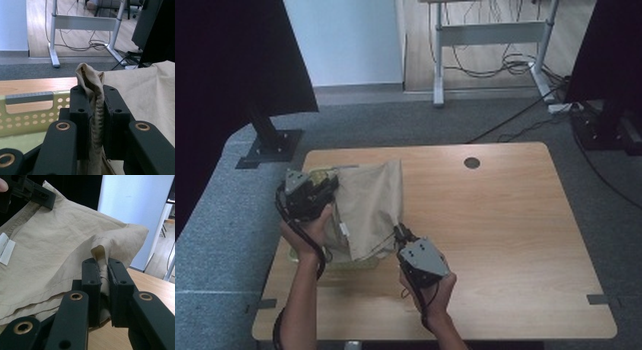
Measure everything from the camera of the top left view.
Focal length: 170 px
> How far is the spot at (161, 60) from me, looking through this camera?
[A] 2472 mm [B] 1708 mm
[B] 1708 mm
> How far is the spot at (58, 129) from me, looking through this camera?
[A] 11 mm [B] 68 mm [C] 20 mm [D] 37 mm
[B] 68 mm
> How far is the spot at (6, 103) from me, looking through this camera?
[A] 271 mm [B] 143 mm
[A] 271 mm
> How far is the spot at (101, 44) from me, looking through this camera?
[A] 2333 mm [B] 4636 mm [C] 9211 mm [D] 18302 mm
[A] 2333 mm
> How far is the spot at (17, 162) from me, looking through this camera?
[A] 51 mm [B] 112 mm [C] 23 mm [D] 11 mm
[A] 51 mm
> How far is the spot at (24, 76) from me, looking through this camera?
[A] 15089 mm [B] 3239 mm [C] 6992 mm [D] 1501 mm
[D] 1501 mm
